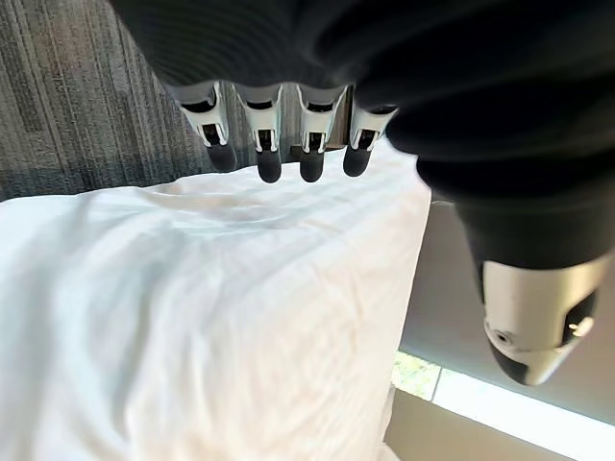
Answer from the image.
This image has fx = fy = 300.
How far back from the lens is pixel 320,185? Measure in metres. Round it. 0.45 m
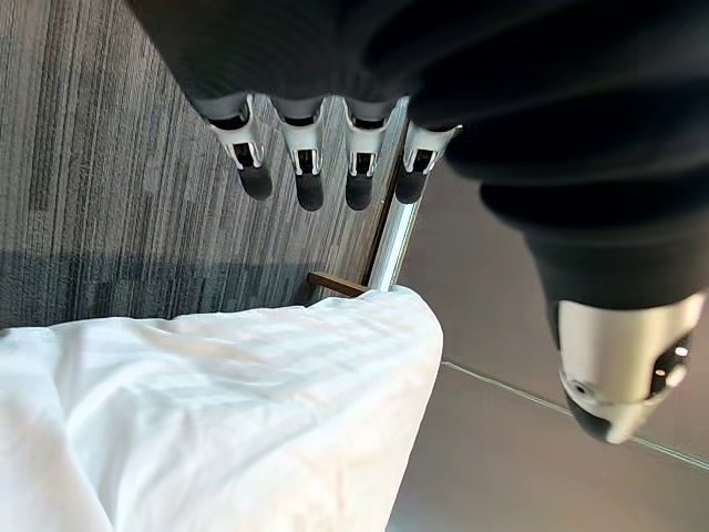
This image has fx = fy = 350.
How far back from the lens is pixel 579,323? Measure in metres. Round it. 0.09 m
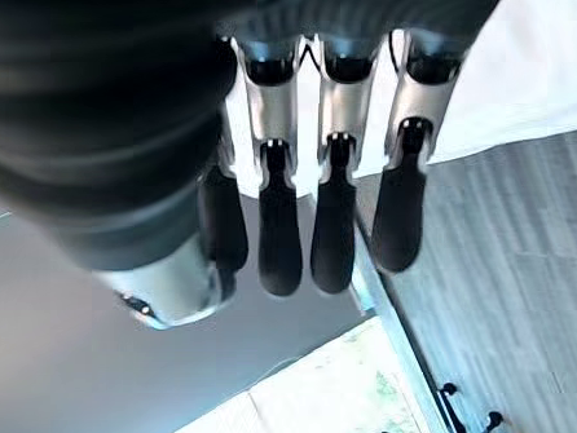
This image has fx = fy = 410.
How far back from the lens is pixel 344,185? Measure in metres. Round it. 0.14 m
